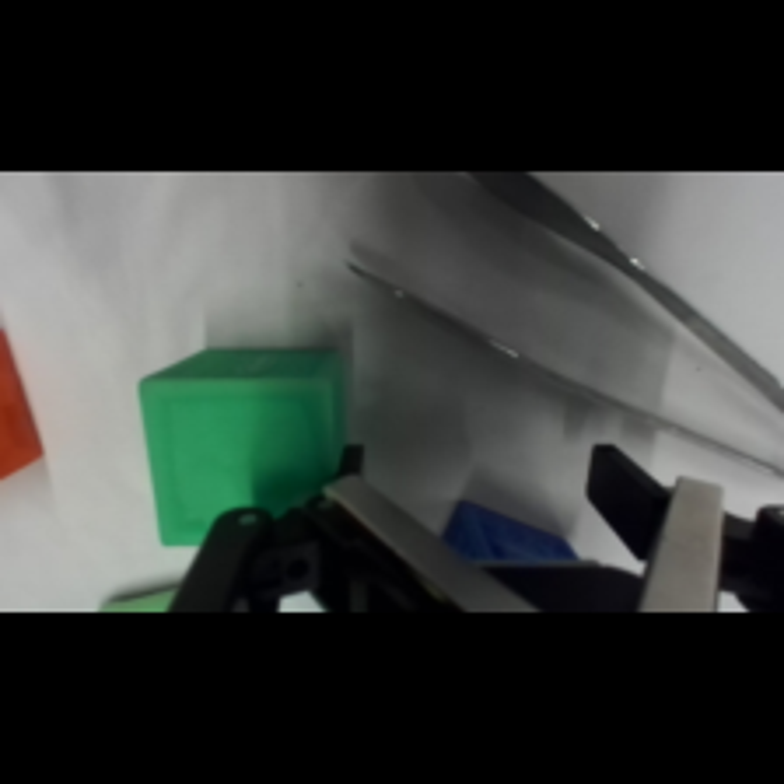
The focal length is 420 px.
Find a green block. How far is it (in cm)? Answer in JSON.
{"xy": [225, 432], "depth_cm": 12.3}
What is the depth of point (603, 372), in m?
0.180
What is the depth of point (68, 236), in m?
0.158
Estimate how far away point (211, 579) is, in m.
0.081
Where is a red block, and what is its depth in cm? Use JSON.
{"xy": [19, 446], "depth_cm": 16.8}
